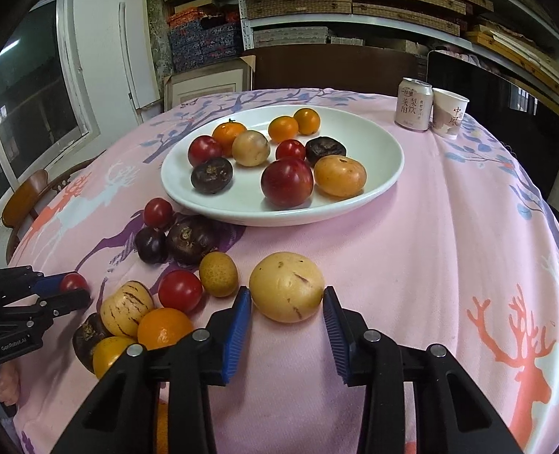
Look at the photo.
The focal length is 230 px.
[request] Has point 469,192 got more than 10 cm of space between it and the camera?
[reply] yep
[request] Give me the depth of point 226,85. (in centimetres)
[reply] 106.6
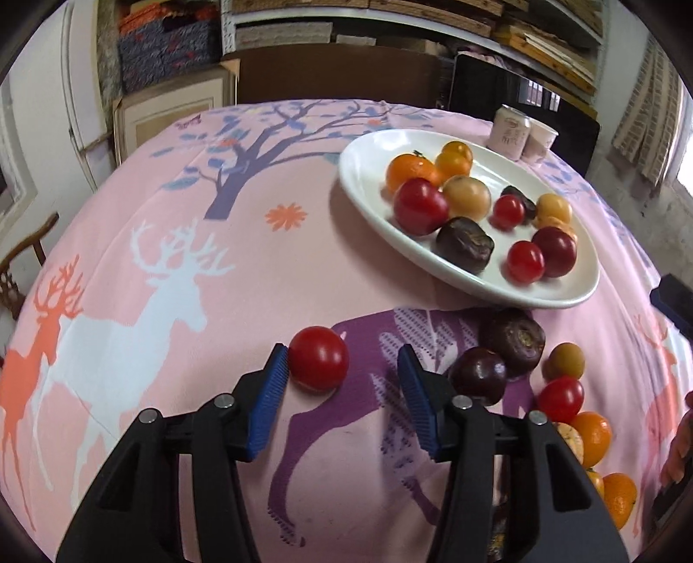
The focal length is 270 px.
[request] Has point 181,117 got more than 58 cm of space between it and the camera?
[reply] yep
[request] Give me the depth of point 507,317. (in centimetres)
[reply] 13.3
